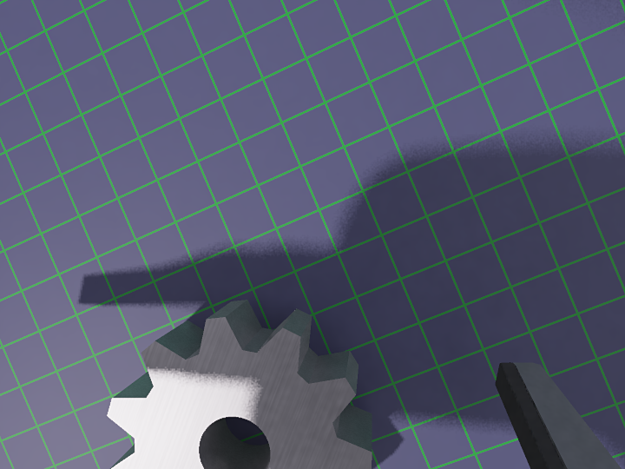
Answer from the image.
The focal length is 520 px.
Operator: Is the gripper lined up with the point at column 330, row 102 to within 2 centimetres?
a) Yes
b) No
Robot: b
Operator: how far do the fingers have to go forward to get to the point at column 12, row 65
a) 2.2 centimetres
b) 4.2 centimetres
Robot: b
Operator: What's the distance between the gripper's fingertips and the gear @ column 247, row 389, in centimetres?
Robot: 0.3 centimetres
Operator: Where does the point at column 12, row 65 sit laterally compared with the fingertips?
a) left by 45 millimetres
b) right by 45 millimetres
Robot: a
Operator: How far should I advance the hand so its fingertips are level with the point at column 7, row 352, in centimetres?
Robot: 1.8 centimetres
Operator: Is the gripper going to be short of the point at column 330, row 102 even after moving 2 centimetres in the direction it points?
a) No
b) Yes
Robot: b
